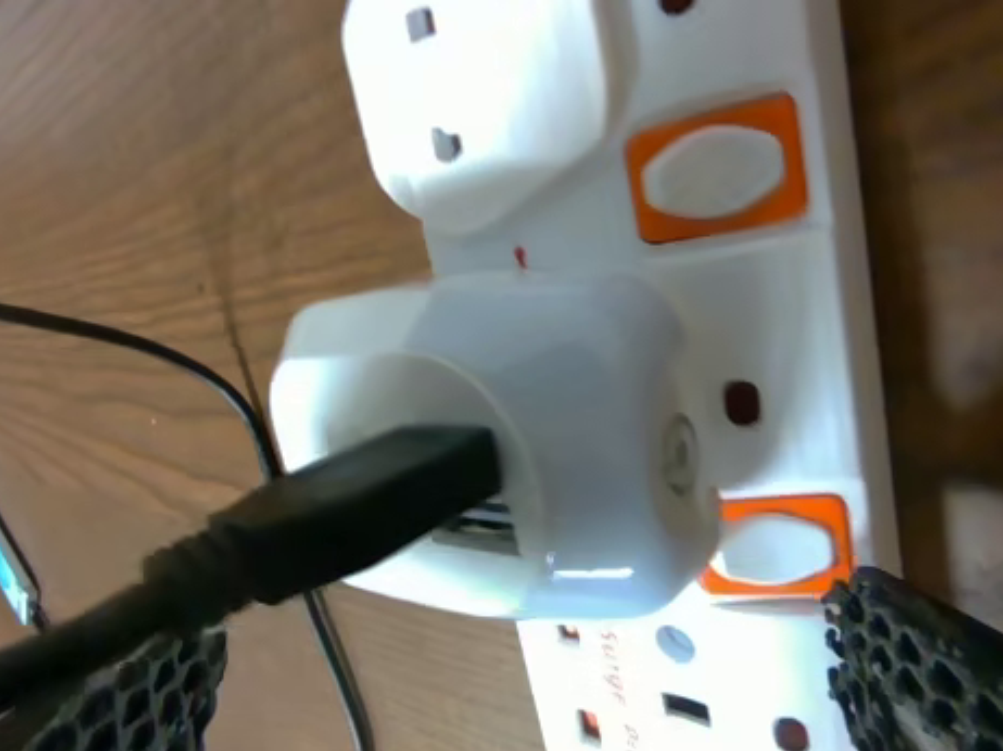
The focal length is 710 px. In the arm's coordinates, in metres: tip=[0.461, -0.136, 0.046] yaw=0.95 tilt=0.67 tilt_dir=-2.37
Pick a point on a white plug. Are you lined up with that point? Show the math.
White plug: at (480, 74)
Going straight down, the gripper lands at: (504, 636)
Error right in the picture ~ -0.024 m
Error up in the picture ~ 0.074 m
Picture right, in the arm's axes = (cos(yaw), sin(yaw)) = (cos(0.95), sin(0.95)) = (0.582, 0.813)
Picture up, in the arm's axes = (-sin(yaw), cos(yaw)) = (-0.813, 0.582)
Move = error right * picture right + error up * picture up = -0.024 * (0.582, 0.813) + 0.074 * (-0.813, 0.582) = (-0.074, 0.024) m
Target = tip + move = (0.461, -0.136) + (-0.074, 0.024) = (0.387, -0.112) m
Distance to move = sqrt((-0.074)**2 + 0.024**2) = 0.078 m
Lined up (within 0.02 m)? 0.078 >= 0.02, so no
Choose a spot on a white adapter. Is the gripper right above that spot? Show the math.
White adapter: at (537, 357)
Going straight down, the gripper lands at: (504, 636)
Error right in the picture ~ 0.004 m
Error up in the picture ~ 0.041 m
Picture right, in the arm's axes = (cos(yaw), sin(yaw)) = (cos(0.95), sin(0.95)) = (0.582, 0.813)
Picture up, in the arm's axes = (-sin(yaw), cos(yaw)) = (-0.813, 0.582)
Move = error right * picture right + error up * picture up = 0.004 * (0.582, 0.813) + 0.041 * (-0.813, 0.582) = (-0.031, 0.027) m
Target = tip + move = (0.461, -0.136) + (-0.031, 0.027) = (0.430, -0.109) m
Distance to move = sqrt((-0.031)**2 + 0.027**2) = 0.041 m
Lined up (within 0.02 m)? 0.041 >= 0.02, so no
